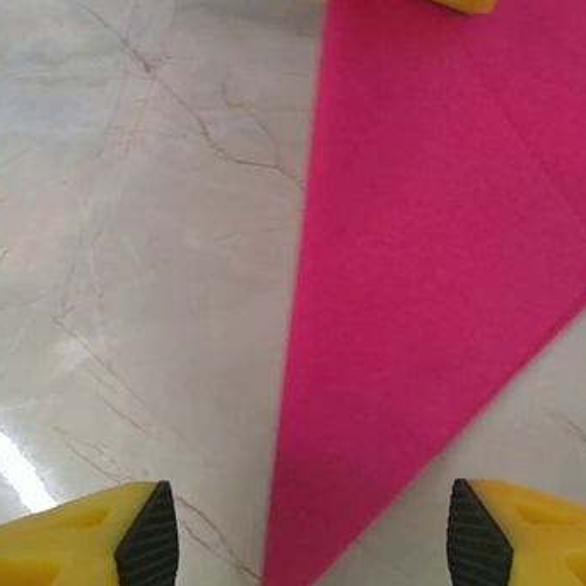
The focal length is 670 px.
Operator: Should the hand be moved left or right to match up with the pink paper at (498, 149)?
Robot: right
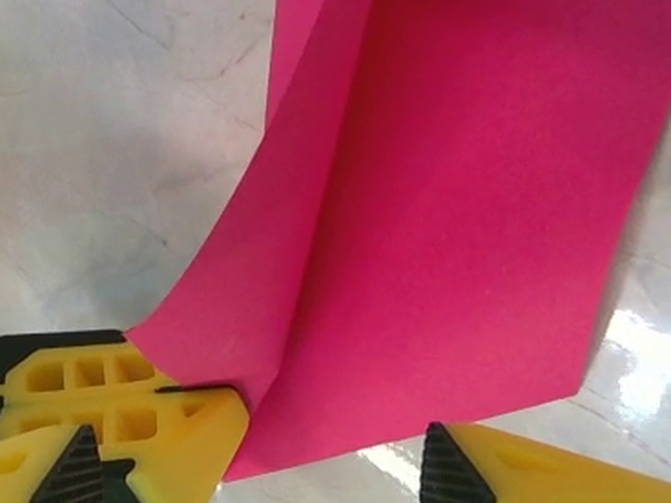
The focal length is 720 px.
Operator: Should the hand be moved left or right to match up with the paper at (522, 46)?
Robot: right
